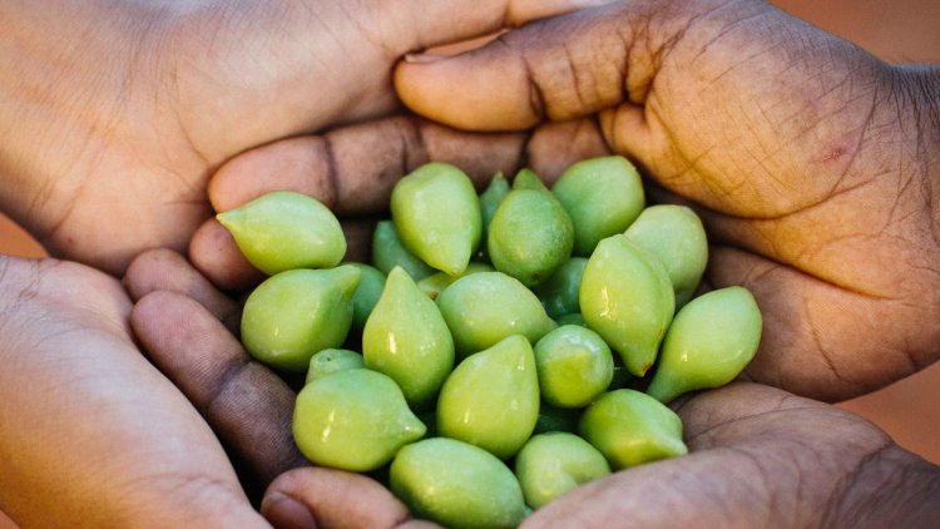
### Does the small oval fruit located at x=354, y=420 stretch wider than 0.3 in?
Yes

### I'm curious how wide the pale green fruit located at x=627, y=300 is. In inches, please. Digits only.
0.8

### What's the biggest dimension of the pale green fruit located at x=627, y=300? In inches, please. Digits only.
1.2

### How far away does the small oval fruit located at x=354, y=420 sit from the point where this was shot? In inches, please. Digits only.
10.5

